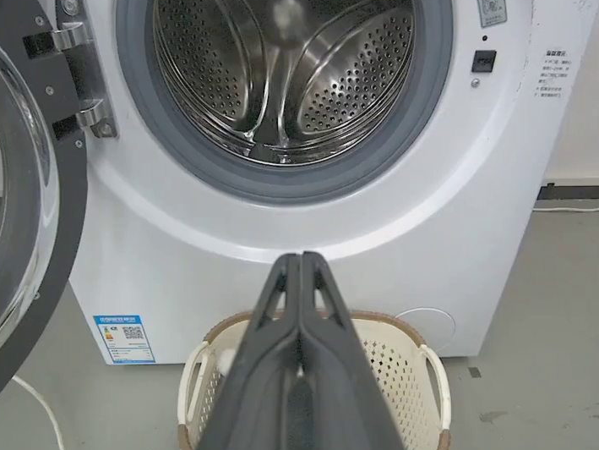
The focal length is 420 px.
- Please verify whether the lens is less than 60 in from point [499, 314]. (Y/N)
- Y
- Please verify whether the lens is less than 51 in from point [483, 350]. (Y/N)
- Y
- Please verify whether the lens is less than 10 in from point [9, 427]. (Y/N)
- N
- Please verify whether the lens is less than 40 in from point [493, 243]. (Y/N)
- Y
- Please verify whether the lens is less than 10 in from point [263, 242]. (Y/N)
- N
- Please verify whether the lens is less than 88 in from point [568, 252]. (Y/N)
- Y
